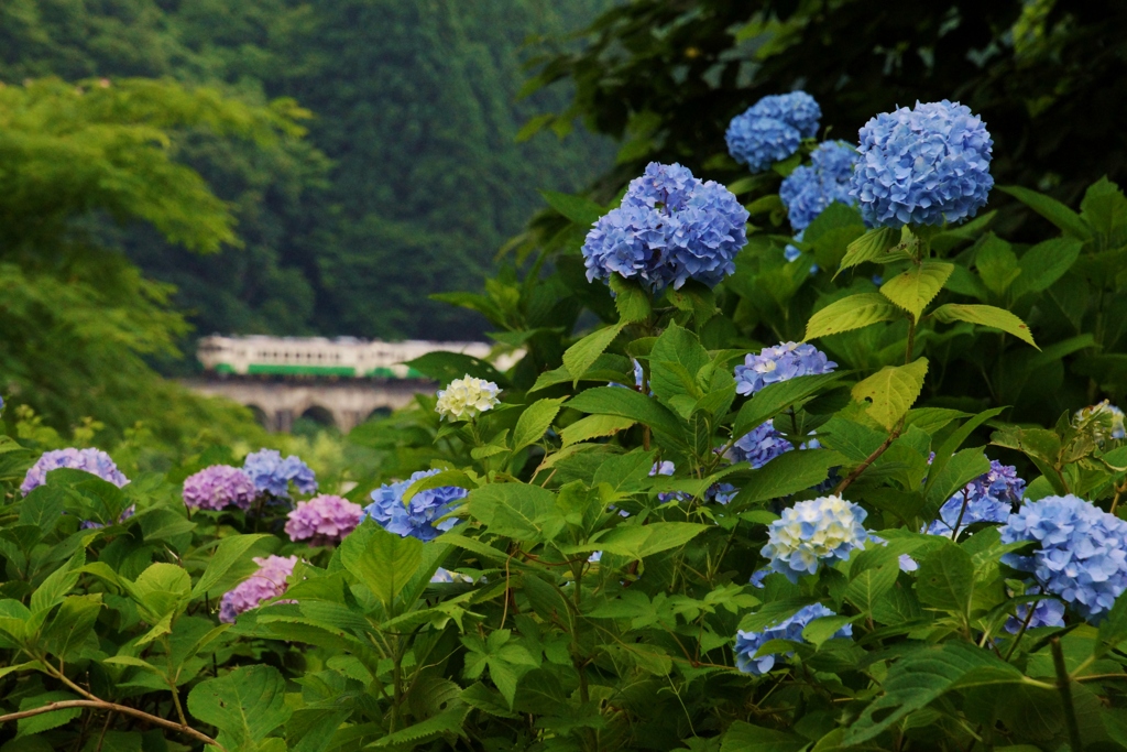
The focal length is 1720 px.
Of the pair the blue hydrangea flower at (668, 231) and the green leaf at (646, 537), the one farther out is the blue hydrangea flower.
Seen from the camera, the serrated leaf at (787, 476) lies at a depth of 1.80 metres.
The white hydrangea flower at (813, 534) lies at roughly 1.61 metres from the camera.
The breadth of the blue hydrangea flower at (668, 231) is about 0.19 metres.
The overall length of the white hydrangea flower at (813, 534) works out to 0.10 metres.
